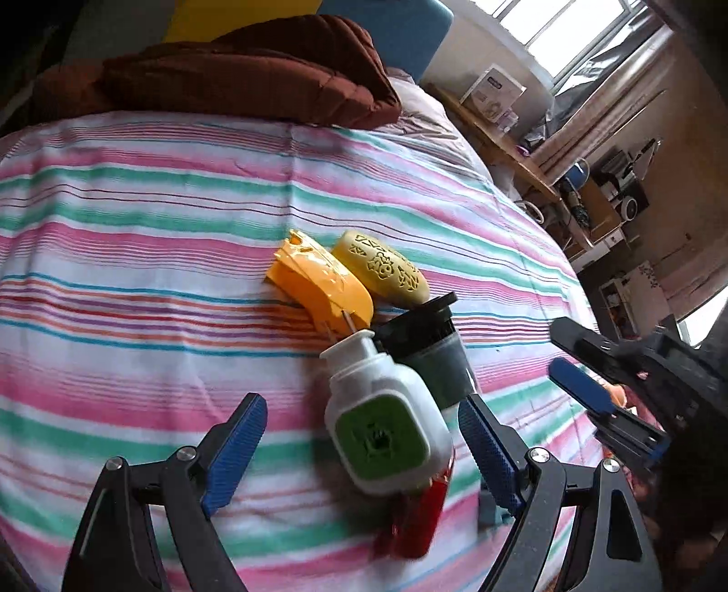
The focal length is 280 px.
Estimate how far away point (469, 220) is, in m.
0.319
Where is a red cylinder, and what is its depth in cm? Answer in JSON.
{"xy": [419, 514], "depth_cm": 11.5}
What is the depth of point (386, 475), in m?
0.111
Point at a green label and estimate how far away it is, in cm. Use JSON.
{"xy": [387, 418], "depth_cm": 11.2}
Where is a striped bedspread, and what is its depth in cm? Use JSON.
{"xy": [136, 254], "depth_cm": 12.1}
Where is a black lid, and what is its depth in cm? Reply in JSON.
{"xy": [413, 325], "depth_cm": 14.1}
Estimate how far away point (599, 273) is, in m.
1.619
